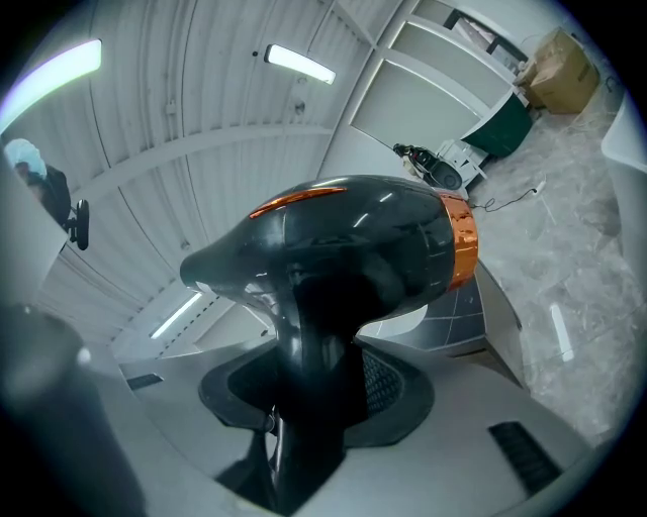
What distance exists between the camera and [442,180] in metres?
1.605

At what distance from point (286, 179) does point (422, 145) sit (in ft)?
8.758

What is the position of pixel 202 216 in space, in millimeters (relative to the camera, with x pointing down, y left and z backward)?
(-598, 1631, -1743)

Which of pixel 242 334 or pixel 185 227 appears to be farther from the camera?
pixel 242 334

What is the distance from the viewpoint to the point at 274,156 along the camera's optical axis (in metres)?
2.124

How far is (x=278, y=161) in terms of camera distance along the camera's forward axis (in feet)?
7.495

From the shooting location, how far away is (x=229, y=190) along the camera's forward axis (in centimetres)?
187.7

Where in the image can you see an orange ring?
(464, 240)

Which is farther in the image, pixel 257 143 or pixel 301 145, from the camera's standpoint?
pixel 301 145

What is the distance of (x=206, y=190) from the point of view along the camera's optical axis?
1.538 m

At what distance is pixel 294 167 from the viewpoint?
109.83 inches

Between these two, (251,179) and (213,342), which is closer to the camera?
(251,179)

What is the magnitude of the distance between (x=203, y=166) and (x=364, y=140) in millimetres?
2841

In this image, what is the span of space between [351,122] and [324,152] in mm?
855

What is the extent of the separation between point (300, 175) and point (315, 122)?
1.197m

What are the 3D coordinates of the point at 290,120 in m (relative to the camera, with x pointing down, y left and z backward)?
(-2.082, 0.458, -1.778)

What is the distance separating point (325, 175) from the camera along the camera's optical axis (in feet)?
11.295

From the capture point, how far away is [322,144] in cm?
280.3
